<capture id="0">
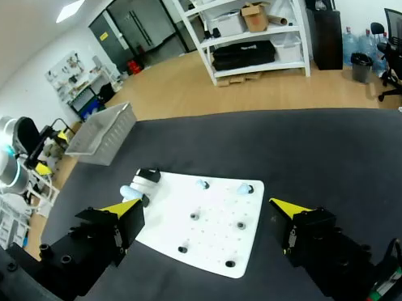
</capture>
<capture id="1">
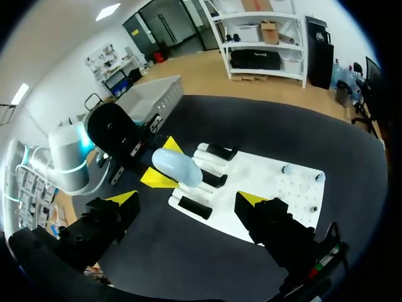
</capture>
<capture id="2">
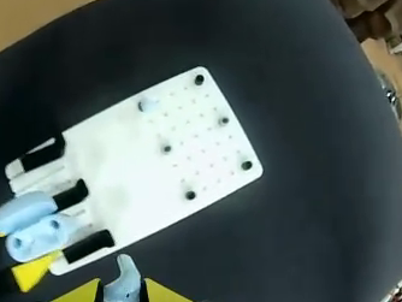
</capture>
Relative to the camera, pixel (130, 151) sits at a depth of 12 inches.
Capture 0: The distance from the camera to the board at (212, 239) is 9 inches.
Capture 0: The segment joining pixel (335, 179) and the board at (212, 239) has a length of 9 inches.
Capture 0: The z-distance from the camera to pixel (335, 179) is 8 inches.
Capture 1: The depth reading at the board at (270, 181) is 8 inches.
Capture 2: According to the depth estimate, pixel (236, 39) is 14 inches from the camera.
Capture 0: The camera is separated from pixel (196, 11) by 52 inches.
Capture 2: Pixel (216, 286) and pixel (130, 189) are 7 inches apart.
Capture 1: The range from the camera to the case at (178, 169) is 5 inches.
